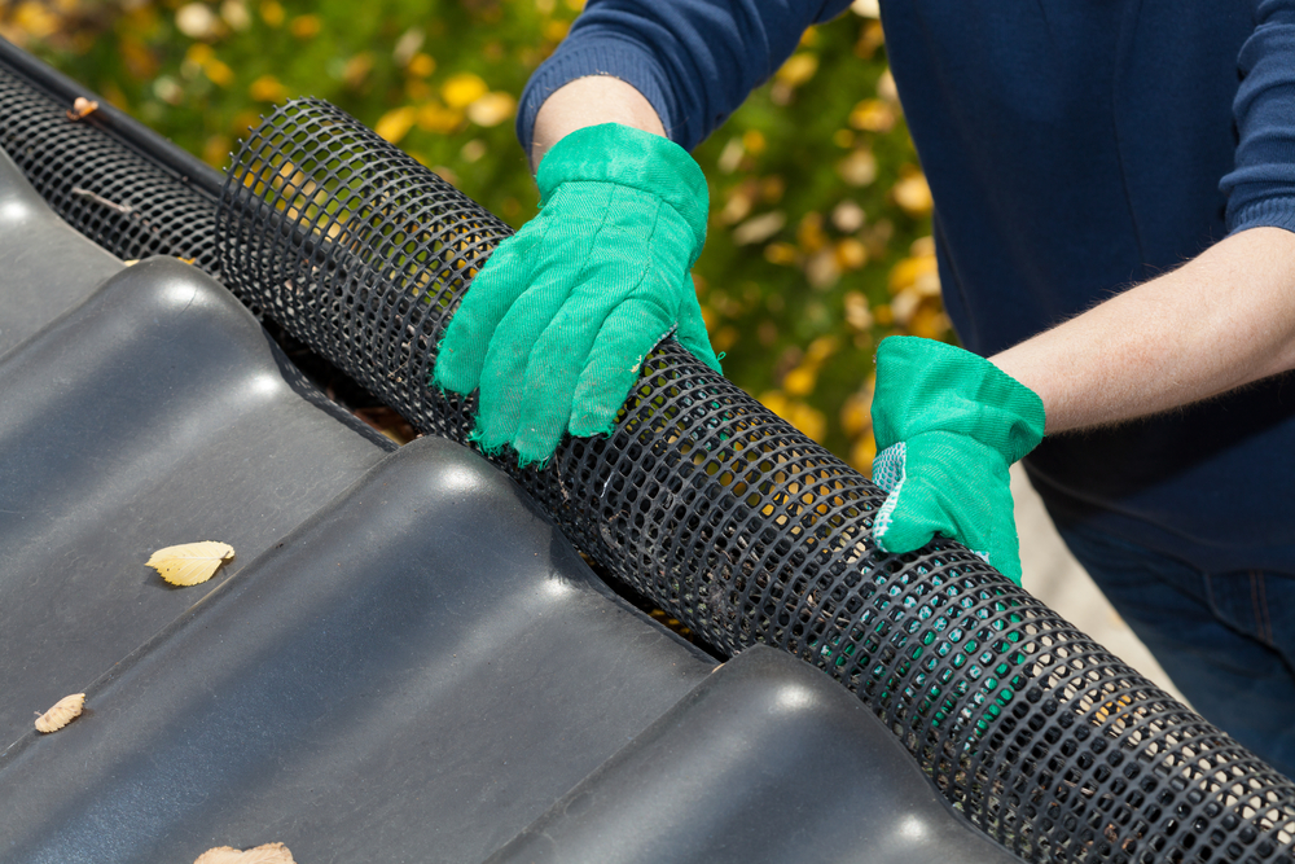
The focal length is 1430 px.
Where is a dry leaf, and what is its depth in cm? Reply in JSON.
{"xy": [191, 561], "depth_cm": 78.5}
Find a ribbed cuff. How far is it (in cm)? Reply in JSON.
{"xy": [593, 65], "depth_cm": 96.9}
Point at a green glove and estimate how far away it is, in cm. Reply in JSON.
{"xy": [582, 292], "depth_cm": 78.4}
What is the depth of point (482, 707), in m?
0.73
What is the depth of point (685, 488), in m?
0.74
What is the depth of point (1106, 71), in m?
0.99
